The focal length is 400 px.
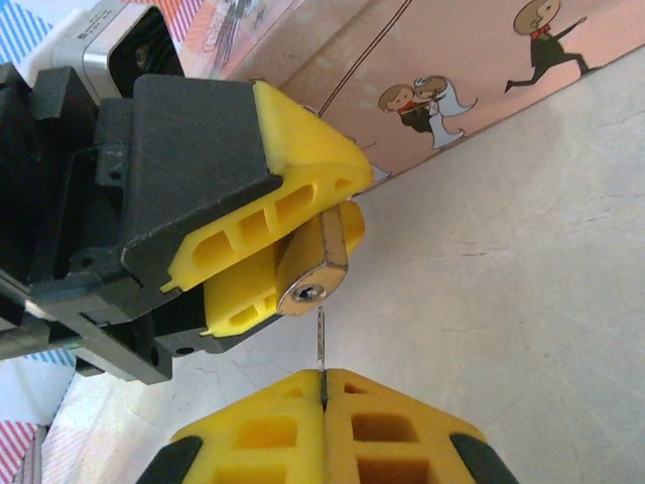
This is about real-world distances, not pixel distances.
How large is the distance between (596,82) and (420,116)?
0.057 meters

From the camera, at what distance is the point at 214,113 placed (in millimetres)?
97

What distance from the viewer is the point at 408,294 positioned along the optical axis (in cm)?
15.3

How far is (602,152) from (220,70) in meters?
0.134

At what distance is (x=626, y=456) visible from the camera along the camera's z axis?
8.9cm

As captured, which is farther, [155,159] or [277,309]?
[277,309]

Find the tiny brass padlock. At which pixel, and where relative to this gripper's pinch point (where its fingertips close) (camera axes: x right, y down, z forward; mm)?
(314,264), offset (-2, -29, 16)

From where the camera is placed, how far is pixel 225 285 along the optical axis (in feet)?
0.412

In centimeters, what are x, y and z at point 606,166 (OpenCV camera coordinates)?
(8.5, -2.3, 11.5)

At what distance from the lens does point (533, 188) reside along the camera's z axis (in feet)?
0.428

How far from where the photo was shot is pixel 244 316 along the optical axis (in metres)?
0.128

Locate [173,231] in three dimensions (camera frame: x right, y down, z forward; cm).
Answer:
(-3.0, -0.2, 8.1)

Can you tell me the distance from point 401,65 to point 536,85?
0.159ft

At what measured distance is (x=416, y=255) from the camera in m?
0.157

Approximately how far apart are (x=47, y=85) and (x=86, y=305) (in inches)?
2.33

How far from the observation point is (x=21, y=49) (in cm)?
51.4

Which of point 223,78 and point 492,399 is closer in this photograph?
point 492,399

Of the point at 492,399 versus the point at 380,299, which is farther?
the point at 380,299
